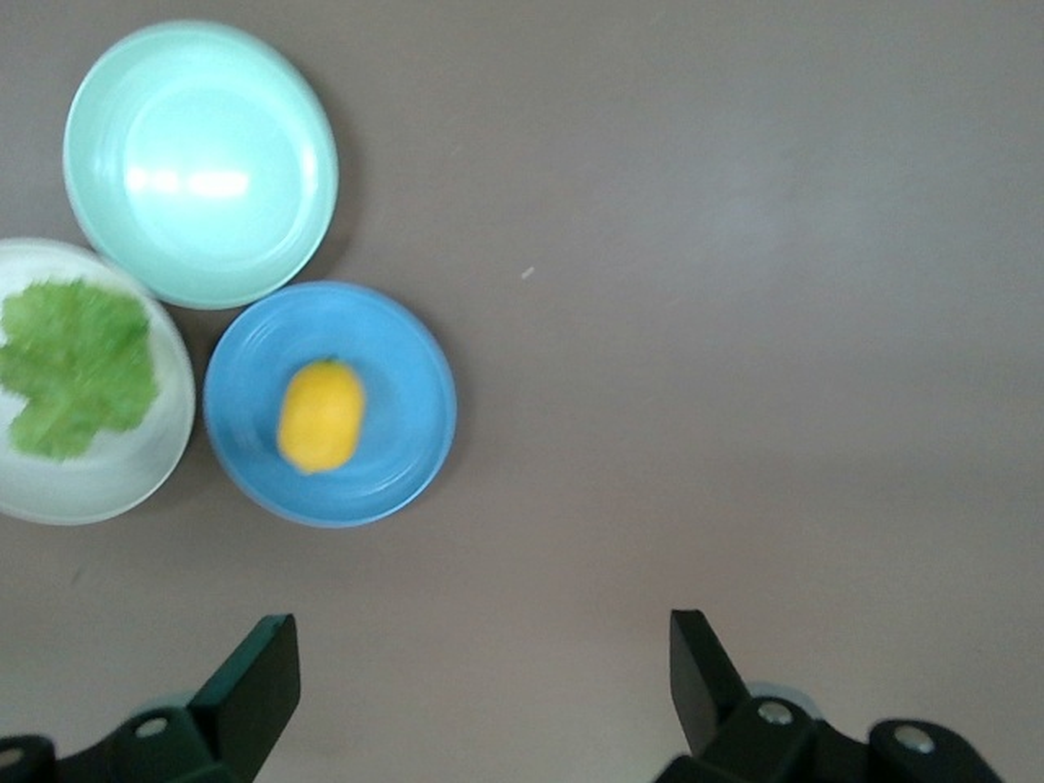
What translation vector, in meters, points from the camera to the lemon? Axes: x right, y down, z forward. (-0.148, 0.017, 0.459)
